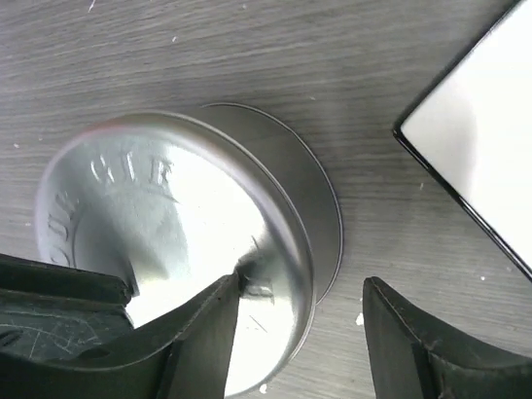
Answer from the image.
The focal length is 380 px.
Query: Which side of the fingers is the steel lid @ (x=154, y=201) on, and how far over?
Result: Something like 5.7 centimeters to the left.
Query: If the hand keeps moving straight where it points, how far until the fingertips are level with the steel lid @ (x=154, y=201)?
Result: 2.3 centimeters or so.
